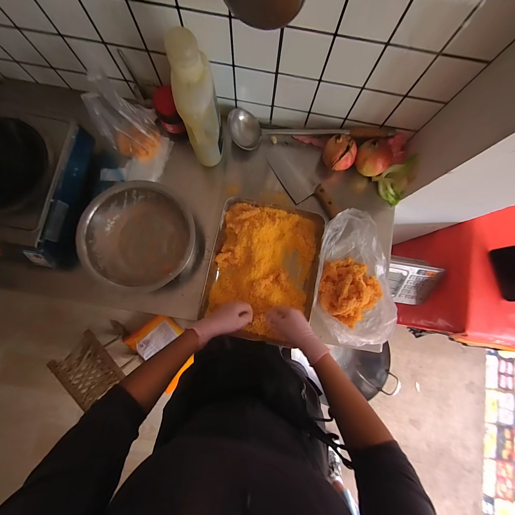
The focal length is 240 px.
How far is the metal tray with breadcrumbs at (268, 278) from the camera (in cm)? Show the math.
Opposite edges: (275, 205), (247, 339)
True span ≈ 36.4 cm
Span in the image = √((275 − 247)² + (339 − 205)²) = 137 px
Depth = focal length × true span ÷ span in the image = 240 × 36.4 ÷ 137 = 63.8 cm
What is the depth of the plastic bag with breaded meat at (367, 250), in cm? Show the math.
Opposite edges: (367, 212), (347, 346)
True span ≈ 34.8 cm
Span in the image = √((367 − 347)² + (346 − 212)²) = 135 px
Depth = focal length × true span ÷ span in the image = 240 × 34.8 ÷ 135 = 61.9 cm
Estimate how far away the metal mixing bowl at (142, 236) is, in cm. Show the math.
Opposite edges: (75, 238), (195, 238)
True span ≈ 31.9 cm
Span in the image = 195 − 75 = 120 px
Depth = focal length × true span ÷ span in the image = 240 × 31.9 ÷ 120 = 63.8 cm
